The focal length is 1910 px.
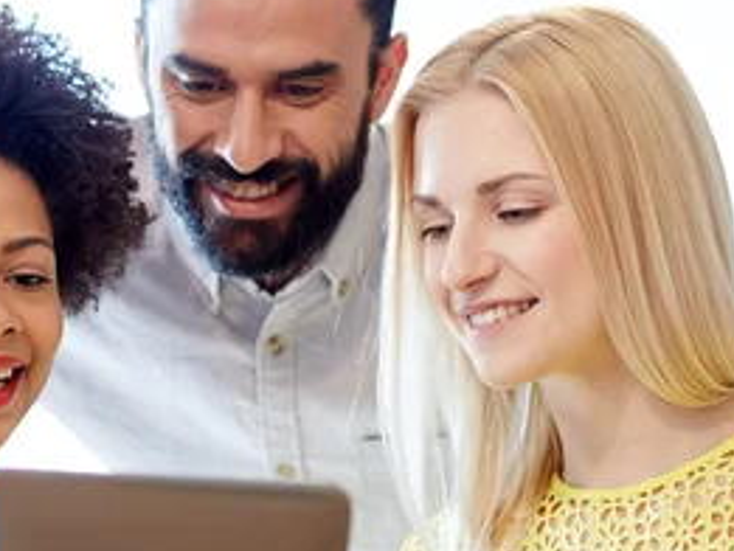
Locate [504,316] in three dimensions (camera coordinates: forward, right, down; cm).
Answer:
(141, 10, 3)

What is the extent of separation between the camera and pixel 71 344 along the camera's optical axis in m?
2.05

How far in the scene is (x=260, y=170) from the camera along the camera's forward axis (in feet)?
6.26

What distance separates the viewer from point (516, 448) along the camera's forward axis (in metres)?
1.55

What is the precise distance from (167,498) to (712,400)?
545 millimetres

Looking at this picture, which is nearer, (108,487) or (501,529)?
(108,487)

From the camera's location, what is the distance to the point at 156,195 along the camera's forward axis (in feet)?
6.69

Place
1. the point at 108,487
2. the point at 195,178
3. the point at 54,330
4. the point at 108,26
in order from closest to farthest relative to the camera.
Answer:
the point at 108,487 → the point at 54,330 → the point at 195,178 → the point at 108,26

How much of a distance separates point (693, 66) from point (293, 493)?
11.4 ft

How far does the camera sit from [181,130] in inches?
75.7

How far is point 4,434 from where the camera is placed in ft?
4.46

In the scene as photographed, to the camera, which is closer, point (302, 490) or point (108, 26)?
point (302, 490)

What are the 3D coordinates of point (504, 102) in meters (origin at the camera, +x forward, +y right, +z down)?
(1.45, 0.10, -0.13)

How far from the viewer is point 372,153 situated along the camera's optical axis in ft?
7.02

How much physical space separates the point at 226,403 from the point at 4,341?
2.27 feet

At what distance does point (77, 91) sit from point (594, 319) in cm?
45

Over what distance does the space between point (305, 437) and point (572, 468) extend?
549 mm

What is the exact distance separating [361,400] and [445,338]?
0.49 m

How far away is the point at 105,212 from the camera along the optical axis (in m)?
1.55

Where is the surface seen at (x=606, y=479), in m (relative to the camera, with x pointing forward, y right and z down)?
(1.49, 0.18, 0.16)

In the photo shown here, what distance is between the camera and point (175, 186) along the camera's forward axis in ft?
6.39

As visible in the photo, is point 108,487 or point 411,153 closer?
point 108,487

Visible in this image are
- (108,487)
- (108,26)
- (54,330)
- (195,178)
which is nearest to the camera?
(108,487)
